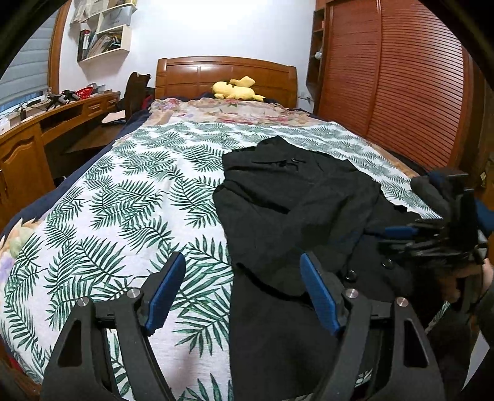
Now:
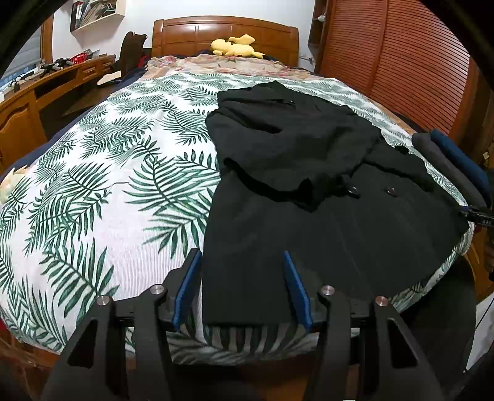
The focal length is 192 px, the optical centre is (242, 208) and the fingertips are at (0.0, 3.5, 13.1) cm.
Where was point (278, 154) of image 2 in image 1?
[286, 251]
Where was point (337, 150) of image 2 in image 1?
[340, 227]
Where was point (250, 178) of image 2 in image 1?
[262, 283]
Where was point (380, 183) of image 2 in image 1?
[377, 256]
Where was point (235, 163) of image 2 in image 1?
[247, 270]
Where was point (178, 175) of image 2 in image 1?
[193, 270]
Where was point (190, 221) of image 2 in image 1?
[212, 324]
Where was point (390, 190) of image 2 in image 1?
[387, 262]
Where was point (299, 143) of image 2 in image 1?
[304, 233]
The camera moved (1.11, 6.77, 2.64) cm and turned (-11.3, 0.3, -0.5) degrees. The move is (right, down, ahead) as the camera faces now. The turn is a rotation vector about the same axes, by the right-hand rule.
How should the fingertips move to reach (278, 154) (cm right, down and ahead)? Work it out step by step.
In image 1: (286, 251)
Lens distortion: small
With the camera's turn undone = (286, 251) rotated by (11.3, -0.3, 0.5) degrees = (284, 213)
Disparity in y = 213 - 154 = 59 px
Pixels from centre = 213 - 208 = 5 px
Depth = (focal length · move down - pixels from centre · move ahead) / disparity = (192 · 6.77 - 5 · 2.64) / 59 = (1299.84 - 13.2) / 59 = 1286.64 / 59 = 21.8 cm
Right of the camera ≈ 4.3 cm
Down from the camera ≈ -6.5 cm
Offset = (right, down, depth) - fingertips = (4.3, -6.5, 21.8) - (0.0, 3.5, 13.1) = (4.3, -10.0, 8.7) cm
Would closing now pinch that exact spot? no
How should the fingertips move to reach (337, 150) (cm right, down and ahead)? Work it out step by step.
In image 1: (340, 227)
Lens distortion: too large to triangulate
Depth ≈ 26.6 cm
Right of the camera ≈ 15.1 cm
Down from the camera ≈ -9.2 cm
Offset = (right, down, depth) - fingertips = (15.1, -9.2, 26.6) - (0.0, 3.5, 13.1) = (15.1, -12.7, 13.5) cm
Would closing now pinch that exact spot? no
